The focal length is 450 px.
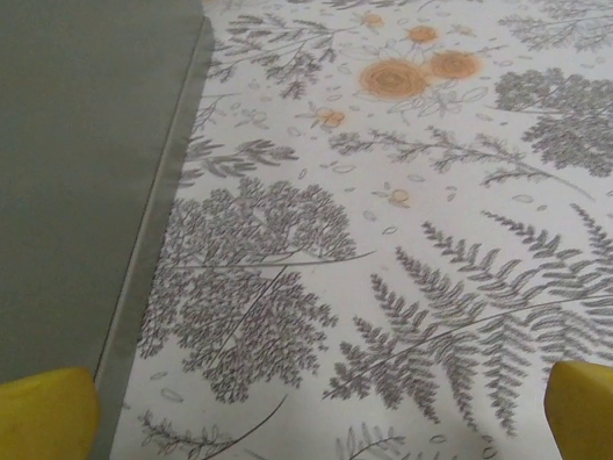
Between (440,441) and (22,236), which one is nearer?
(22,236)

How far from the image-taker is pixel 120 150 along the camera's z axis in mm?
174

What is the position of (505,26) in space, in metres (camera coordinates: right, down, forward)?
(0.138, -0.142, 0.305)

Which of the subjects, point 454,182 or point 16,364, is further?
point 454,182

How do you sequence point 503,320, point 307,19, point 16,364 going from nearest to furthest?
point 16,364
point 503,320
point 307,19

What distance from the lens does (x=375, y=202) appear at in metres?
0.216

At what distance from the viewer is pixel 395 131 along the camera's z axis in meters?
0.244

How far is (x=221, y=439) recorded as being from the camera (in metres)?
0.157

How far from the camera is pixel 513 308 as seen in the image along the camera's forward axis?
18.2 cm

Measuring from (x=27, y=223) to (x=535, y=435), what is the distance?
0.172m

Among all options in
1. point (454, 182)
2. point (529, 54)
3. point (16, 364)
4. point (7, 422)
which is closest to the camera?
point (7, 422)

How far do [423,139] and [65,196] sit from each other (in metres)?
0.174

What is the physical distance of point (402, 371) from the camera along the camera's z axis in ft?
0.554

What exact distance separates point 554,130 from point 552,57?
0.236ft

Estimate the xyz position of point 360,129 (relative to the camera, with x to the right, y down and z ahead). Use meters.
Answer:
(0.030, -0.055, 0.246)

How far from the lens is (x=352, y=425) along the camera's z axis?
158 mm

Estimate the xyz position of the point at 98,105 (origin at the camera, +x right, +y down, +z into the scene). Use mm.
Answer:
(-73, -44, 159)

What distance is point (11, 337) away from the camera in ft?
0.378

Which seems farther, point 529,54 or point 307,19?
point 307,19

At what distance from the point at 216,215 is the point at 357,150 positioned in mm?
80

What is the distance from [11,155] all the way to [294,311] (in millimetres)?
111

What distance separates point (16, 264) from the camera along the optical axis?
0.386ft

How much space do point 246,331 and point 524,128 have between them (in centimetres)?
18.3
